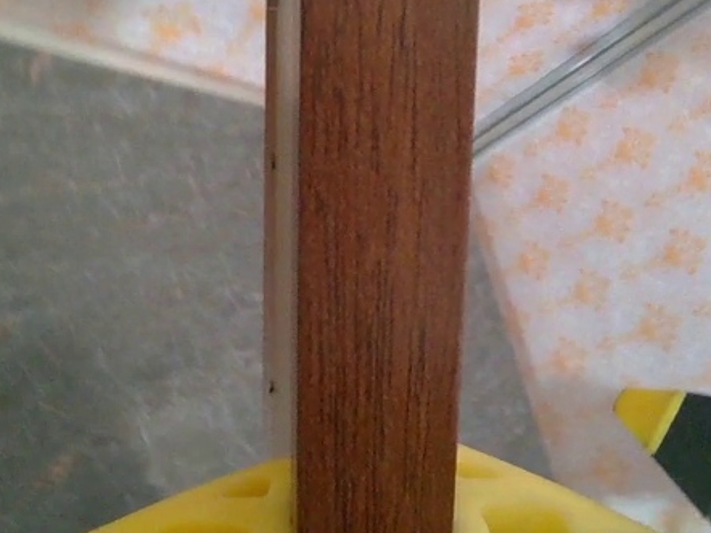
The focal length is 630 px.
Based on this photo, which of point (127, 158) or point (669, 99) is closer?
point (127, 158)

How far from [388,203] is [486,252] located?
0.87 m

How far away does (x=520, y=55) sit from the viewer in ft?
2.56

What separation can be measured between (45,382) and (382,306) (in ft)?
1.42

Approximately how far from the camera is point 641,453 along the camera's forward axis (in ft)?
2.48

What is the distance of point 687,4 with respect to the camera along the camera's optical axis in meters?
0.71

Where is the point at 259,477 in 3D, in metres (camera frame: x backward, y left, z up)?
(-0.081, 0.012, -0.027)

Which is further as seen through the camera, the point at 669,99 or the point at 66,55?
the point at 669,99

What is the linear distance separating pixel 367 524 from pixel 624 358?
79.1 cm

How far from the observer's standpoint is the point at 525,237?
0.89 metres

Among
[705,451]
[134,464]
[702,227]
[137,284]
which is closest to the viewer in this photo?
[705,451]

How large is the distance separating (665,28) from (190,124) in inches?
22.36

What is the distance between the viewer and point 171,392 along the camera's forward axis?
486 millimetres

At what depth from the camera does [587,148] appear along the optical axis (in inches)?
32.35

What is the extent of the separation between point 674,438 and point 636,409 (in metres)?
0.02

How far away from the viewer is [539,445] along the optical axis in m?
0.77

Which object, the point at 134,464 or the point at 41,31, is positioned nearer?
the point at 134,464

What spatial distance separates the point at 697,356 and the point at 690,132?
10.24 inches

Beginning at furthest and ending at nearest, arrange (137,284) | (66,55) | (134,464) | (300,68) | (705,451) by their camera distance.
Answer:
1. (66,55)
2. (137,284)
3. (134,464)
4. (705,451)
5. (300,68)

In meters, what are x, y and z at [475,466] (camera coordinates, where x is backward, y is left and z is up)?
(-0.082, -0.016, -0.026)

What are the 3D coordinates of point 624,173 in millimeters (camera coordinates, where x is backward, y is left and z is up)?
(-784, -339, 117)

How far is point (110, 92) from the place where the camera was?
55.6cm

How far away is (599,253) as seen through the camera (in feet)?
2.64
